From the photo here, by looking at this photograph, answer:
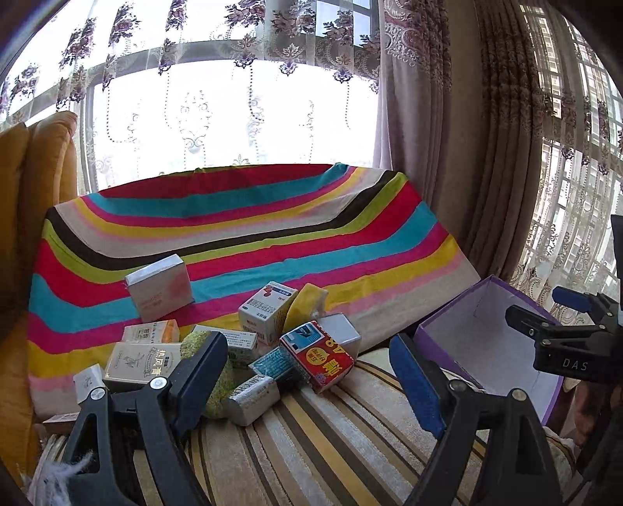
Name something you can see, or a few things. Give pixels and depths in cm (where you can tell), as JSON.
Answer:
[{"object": "grey box", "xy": [160, 286], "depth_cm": 27.2}, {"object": "green sponge", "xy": [224, 390], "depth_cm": 16.8}, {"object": "striped seat cushion", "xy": [331, 436], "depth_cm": 13.7}, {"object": "yellow cushion", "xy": [35, 187]}, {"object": "rainbow-striped cloth", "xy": [253, 233], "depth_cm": 54.8}]

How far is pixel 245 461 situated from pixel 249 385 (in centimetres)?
6.6

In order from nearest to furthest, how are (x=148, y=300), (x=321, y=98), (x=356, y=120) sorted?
(x=148, y=300) → (x=321, y=98) → (x=356, y=120)

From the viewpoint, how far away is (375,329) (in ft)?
0.961

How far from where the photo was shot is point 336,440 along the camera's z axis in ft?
0.438

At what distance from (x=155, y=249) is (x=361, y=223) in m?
0.504

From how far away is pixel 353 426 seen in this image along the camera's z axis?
14.4cm

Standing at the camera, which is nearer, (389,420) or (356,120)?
(389,420)

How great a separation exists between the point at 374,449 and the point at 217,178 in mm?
708

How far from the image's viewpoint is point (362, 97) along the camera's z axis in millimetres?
702

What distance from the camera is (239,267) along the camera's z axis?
0.410 meters

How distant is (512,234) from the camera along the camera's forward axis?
737 millimetres

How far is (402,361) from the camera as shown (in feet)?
0.304

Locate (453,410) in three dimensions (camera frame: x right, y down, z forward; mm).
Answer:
(46, 45, 56)

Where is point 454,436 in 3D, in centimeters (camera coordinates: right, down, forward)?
(4.1, 4.6, 4.5)

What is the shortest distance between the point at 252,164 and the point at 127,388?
2.245 feet

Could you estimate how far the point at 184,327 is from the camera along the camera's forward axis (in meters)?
0.277

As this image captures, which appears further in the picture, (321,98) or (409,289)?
(321,98)
